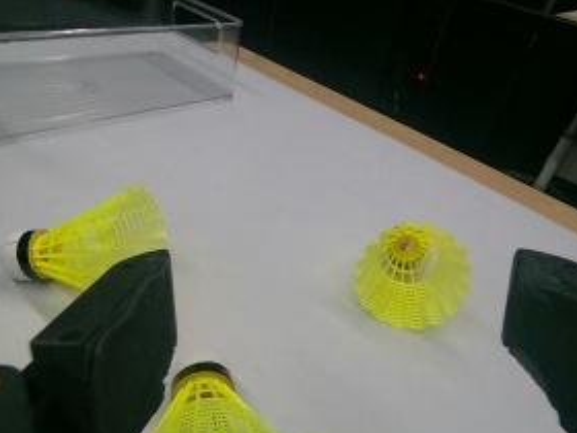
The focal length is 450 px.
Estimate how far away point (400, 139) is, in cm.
52.0
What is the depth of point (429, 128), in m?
1.96
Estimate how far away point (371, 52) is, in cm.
156.2
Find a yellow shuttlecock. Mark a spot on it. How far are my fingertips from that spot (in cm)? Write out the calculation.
Where the fingertips would meet: pixel (335, 271), depth ≈ 11.2 cm
Yellow shuttlecock: pixel (415, 271), depth ≈ 27.3 cm
Forward = object depth - fingertip depth = 27.3 - 11.2 = 16.1 cm
Right of the fingertips ≈ 6.1 cm
Down from the fingertips ≈ 0.9 cm
Total distance = sqrt(forward^2 + right^2 + down^2) = sqrt(16.1^2 + 6.1^2 + 0.9^2) = 17.2 cm
